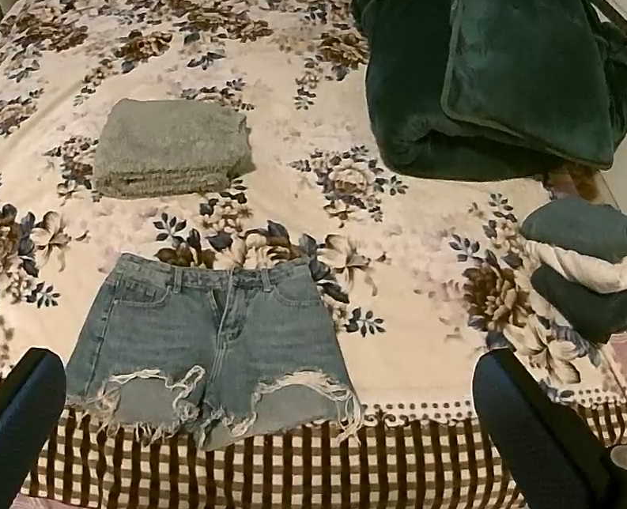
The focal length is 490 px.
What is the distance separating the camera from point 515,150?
1.026 meters

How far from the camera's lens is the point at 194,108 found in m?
1.040

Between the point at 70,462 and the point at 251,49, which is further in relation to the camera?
the point at 251,49

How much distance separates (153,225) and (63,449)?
0.464m

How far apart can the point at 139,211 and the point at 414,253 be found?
55.4 cm

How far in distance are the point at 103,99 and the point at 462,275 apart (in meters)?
0.960

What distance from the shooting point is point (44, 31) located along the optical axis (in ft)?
4.362

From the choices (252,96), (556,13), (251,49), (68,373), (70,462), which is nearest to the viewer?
(70,462)

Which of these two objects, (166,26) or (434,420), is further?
(166,26)

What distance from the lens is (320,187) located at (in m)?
1.020

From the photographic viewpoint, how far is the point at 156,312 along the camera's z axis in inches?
31.68

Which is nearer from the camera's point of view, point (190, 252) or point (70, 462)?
point (70, 462)

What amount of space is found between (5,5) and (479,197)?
214.3 cm

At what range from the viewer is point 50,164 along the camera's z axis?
983 mm

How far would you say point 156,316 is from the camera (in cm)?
80.0

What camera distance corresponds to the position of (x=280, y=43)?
1.300 m

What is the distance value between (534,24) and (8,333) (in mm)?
1223

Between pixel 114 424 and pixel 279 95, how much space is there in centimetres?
86.5

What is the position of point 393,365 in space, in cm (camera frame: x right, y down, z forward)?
(13.5, 18.7, 79.8)

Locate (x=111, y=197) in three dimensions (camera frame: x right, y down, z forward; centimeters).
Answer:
(-41.7, -11.3, 94.4)

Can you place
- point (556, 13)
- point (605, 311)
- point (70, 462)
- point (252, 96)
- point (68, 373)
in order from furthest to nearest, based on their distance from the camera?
point (252, 96)
point (556, 13)
point (605, 311)
point (68, 373)
point (70, 462)

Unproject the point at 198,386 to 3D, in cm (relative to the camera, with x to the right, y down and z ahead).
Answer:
(-17.7, 21.0, 72.9)

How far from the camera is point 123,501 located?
2.043 feet
